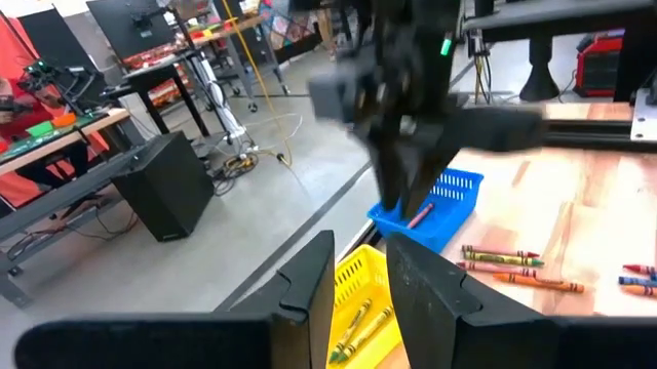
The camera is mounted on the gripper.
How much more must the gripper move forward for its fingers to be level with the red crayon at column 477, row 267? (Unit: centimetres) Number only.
26.9
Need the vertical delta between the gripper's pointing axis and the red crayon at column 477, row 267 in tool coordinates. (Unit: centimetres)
down by 18.6
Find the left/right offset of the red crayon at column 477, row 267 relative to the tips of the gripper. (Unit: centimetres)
right by 17.7
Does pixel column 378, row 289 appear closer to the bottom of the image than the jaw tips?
yes
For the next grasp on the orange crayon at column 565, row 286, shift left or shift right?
right
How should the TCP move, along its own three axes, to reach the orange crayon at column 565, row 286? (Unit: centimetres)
right by 25.3, down by 17.7, forward by 21.6
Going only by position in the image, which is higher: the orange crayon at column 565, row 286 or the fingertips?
the fingertips
